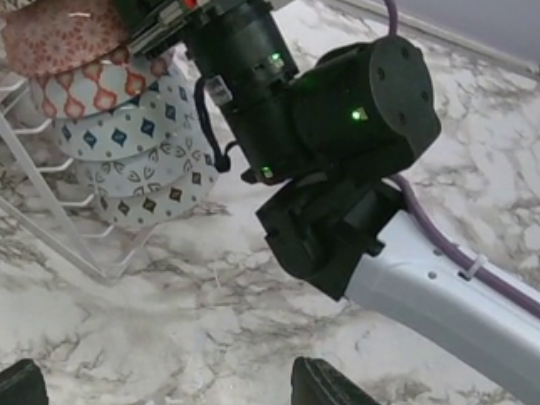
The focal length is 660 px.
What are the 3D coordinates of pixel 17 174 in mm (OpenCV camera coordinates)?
(-234, -26, 594)

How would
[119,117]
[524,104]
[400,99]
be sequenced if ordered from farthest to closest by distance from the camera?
[524,104]
[119,117]
[400,99]

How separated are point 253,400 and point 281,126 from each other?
32.2cm

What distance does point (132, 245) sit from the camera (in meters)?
0.62

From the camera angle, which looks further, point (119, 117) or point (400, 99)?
point (119, 117)

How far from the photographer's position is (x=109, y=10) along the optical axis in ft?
1.44

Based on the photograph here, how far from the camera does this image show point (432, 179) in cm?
88.7

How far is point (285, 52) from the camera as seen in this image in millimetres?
428

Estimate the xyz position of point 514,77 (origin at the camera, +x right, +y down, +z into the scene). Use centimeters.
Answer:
(36.7, -18.5, 106.9)

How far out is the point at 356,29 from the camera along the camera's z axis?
3.014 feet

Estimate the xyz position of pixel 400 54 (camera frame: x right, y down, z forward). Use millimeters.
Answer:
(71, -81, 387)

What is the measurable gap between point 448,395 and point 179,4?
57.2cm

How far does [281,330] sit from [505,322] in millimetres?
306

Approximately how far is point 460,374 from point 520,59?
1.791 ft

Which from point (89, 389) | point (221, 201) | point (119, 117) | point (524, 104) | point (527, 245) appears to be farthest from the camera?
point (524, 104)

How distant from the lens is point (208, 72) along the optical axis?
0.42m

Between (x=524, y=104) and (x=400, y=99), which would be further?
(x=524, y=104)

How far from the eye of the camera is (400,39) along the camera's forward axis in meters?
0.39

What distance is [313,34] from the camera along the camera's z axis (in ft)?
2.86

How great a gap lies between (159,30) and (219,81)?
4.7cm

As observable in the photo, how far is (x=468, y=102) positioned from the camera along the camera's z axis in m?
0.99

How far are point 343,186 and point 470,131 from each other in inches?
23.49

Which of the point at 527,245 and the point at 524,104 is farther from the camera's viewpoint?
the point at 524,104
